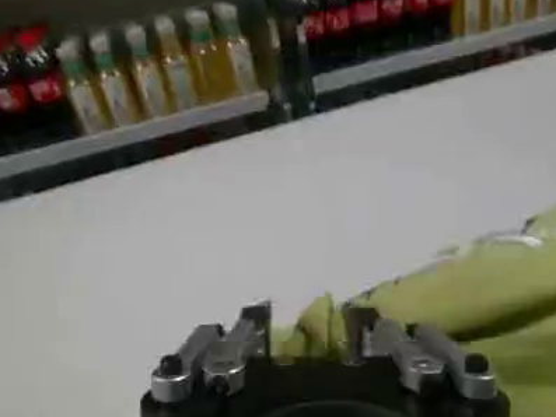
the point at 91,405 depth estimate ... 25.2 cm.
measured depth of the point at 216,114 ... 109.2 cm.
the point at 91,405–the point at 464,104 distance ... 52.0 cm.
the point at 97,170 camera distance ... 126.7 cm.
